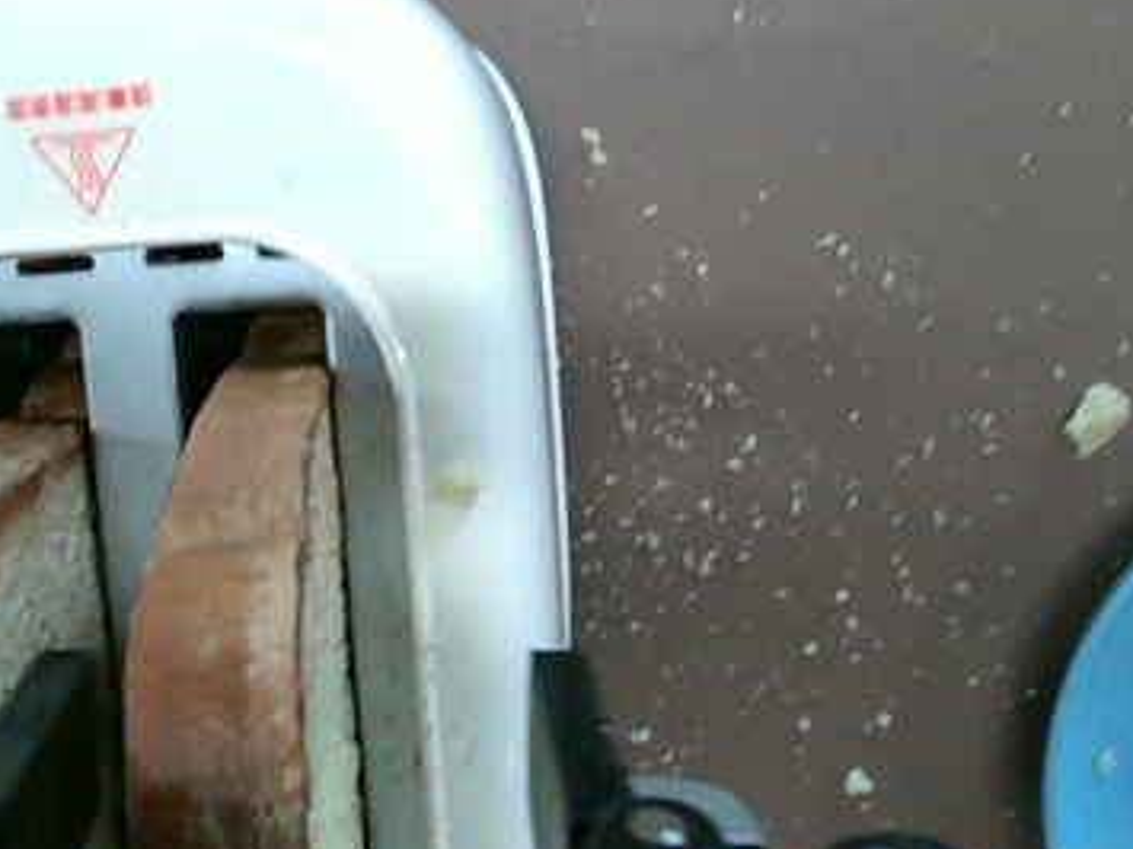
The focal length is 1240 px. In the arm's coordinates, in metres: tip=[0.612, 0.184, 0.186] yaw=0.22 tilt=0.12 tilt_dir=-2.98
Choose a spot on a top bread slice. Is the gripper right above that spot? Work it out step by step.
Top bread slice: at (237, 700)
Where the gripper would land: (310, 711)
Error right in the image ≈ -0.001 m
Error up in the image ≈ 0.017 m
Image right, in the arm's axes = (cos(yaw), sin(yaw)) = (cos(0.22), sin(0.22)) = (0.976, 0.218)
Image up, in the arm's axes = (-sin(yaw), cos(yaw)) = (-0.218, 0.976)
Move = error right × image right + error up × image up = -0.001 × (0.976, 0.218) + 0.017 × (-0.218, 0.976) = (-0.005, 0.016) m
New position = tip + move = (0.612, 0.184) + (-0.005, 0.016) = (0.607, 0.200) m
Length of the move = √((-0.005)² + 0.016²) = 0.017 m
Lined up (within 0.02 m)? 0.017 < 0.02, so yes
